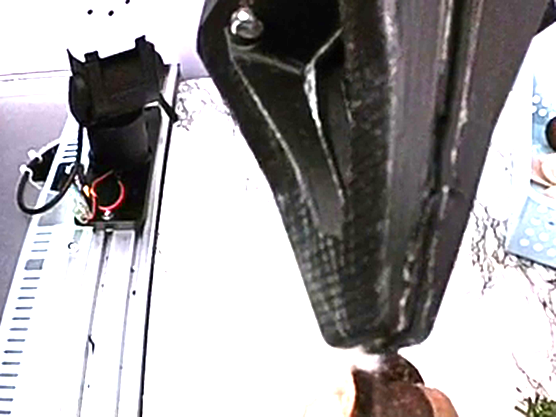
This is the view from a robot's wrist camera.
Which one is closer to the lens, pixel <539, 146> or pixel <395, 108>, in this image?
pixel <395, 108>
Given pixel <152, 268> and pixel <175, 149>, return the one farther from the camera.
pixel <175, 149>
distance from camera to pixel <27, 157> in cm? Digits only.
57.6
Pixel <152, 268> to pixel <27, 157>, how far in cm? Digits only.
23.0
